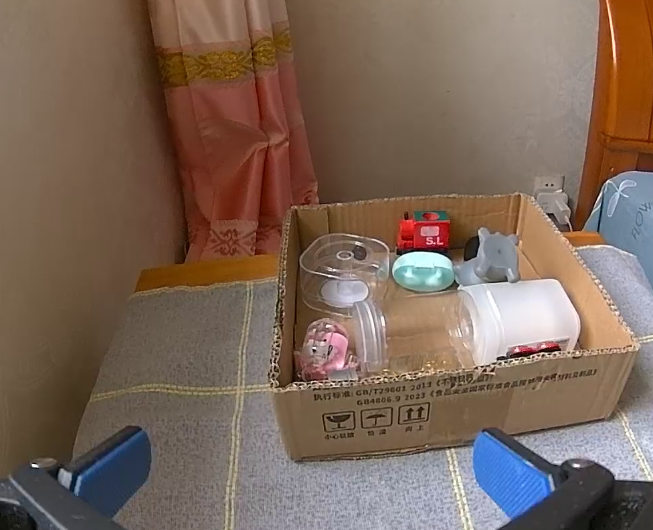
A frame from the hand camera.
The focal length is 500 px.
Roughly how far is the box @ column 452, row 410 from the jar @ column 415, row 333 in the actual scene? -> 0.107m.
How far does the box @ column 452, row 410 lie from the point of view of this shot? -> 0.299m.
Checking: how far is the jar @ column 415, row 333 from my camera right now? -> 0.400m.
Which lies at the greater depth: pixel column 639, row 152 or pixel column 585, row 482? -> Pixel column 639, row 152.
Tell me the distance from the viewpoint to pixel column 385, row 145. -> 1.145m.
